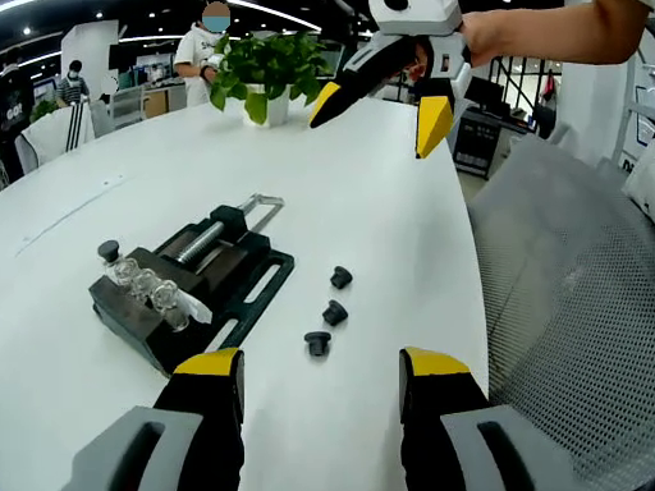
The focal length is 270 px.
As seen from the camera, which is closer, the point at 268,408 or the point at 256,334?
the point at 268,408

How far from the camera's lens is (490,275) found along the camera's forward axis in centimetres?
26.3

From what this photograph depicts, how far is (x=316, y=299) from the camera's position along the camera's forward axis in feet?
0.728

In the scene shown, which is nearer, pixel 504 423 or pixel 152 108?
pixel 504 423

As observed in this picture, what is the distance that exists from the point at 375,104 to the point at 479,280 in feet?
4.556

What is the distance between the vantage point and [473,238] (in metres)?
0.337

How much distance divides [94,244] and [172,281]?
212 mm

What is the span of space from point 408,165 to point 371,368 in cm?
44.5

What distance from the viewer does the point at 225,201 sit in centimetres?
34.3

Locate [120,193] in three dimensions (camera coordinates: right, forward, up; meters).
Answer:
(-0.345, 0.351, 0.084)

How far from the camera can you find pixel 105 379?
12.9 cm

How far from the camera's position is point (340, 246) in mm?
283

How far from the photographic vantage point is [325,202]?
35.8 centimetres

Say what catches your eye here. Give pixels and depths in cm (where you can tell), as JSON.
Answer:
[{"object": "potted plant", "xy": [262, 67], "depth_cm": 58.4}, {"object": "mesh chair", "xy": [589, 298]}]

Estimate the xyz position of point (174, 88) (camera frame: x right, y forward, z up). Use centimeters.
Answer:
(-283.8, 384.3, 292.0)

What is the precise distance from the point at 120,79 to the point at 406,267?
438.5cm

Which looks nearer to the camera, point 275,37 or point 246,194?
point 246,194

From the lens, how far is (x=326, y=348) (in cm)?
18.4
